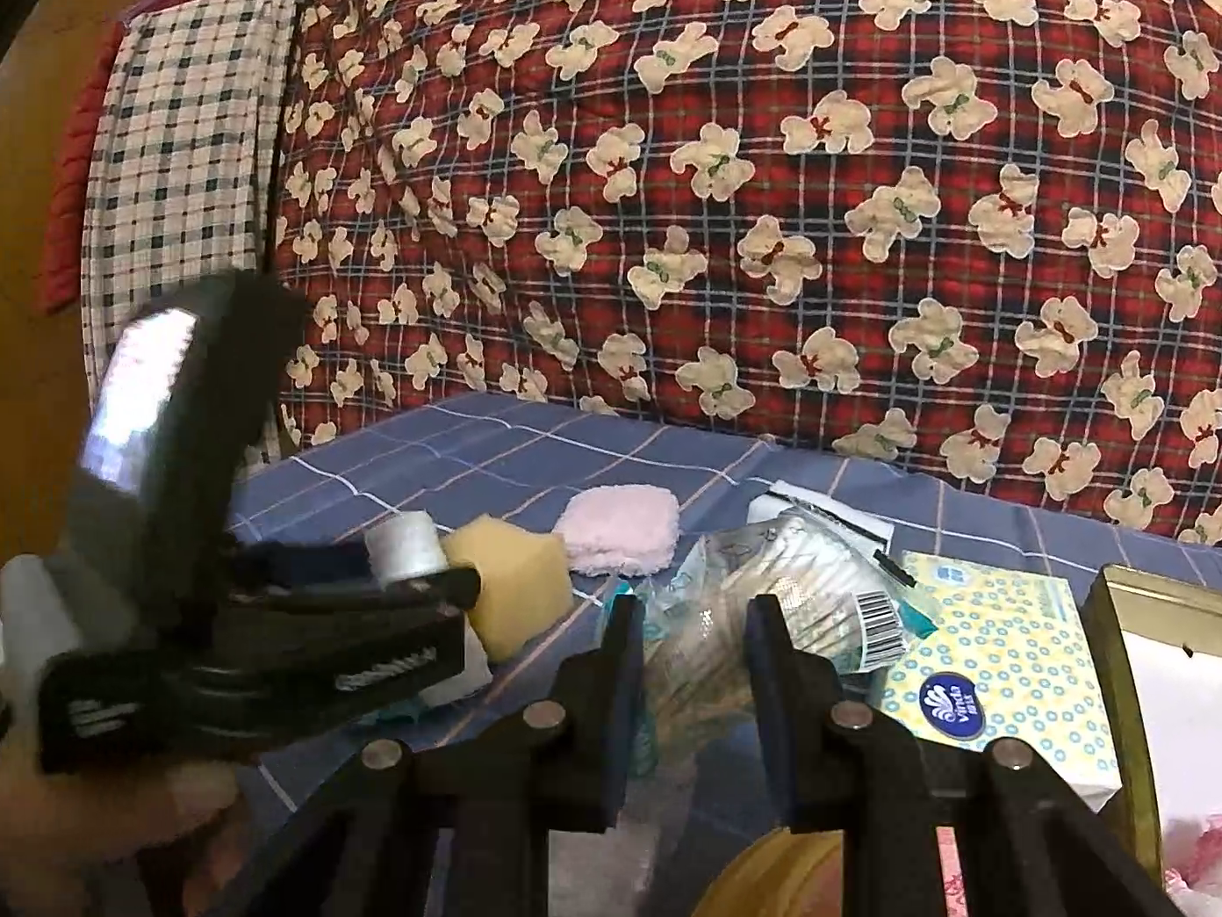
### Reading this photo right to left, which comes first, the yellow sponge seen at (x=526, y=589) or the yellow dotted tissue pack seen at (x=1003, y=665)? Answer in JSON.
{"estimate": "the yellow dotted tissue pack"}

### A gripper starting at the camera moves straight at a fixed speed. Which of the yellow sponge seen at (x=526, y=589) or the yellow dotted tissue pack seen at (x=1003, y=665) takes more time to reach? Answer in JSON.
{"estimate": "the yellow sponge"}

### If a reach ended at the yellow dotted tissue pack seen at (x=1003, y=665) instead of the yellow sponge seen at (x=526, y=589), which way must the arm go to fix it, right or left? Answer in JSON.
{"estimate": "left"}

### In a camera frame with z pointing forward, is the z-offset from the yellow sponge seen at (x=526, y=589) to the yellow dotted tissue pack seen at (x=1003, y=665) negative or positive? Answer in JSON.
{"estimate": "negative"}

